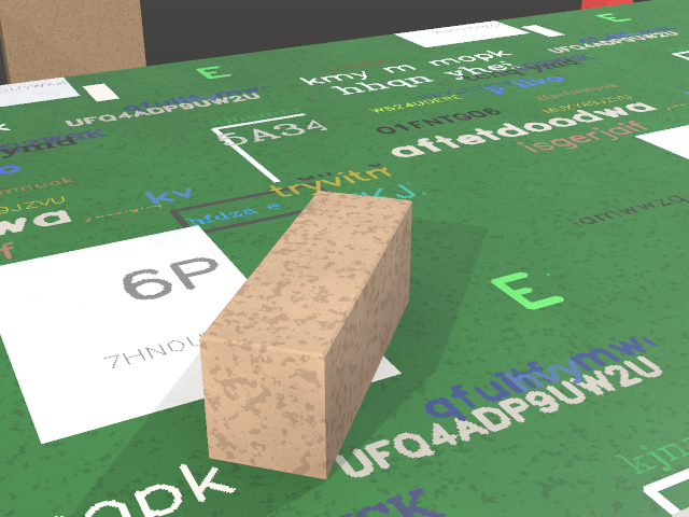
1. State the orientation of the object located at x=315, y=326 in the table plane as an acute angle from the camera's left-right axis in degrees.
74°
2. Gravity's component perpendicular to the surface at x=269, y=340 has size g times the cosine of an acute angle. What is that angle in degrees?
2°
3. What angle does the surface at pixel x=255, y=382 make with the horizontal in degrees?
90°
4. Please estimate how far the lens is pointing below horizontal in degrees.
27°
